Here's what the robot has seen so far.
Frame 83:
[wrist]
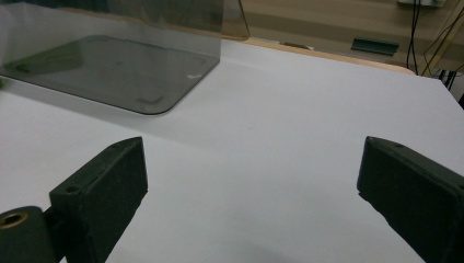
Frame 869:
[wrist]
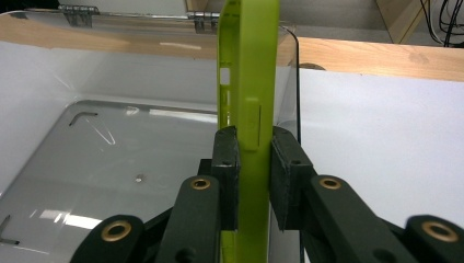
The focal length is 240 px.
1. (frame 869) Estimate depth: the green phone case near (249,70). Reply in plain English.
Close to 2.9 inches.
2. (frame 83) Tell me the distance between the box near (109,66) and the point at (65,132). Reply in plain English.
2.6 inches or so.
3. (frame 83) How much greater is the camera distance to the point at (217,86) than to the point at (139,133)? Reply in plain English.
About 3.0 inches.
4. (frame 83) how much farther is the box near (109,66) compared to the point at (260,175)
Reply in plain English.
1.1 inches, approximately.
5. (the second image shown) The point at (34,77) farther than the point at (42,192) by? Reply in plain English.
By about 3.5 inches.
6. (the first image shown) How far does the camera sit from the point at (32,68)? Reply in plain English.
About 9.2 inches.
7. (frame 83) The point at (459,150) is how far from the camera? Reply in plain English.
I'd estimate 8.1 inches.
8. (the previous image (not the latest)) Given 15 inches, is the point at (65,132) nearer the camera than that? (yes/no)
yes
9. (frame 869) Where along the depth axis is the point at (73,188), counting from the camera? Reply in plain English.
Maybe 7.9 inches.
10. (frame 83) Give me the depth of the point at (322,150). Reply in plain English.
7.7 inches or so.
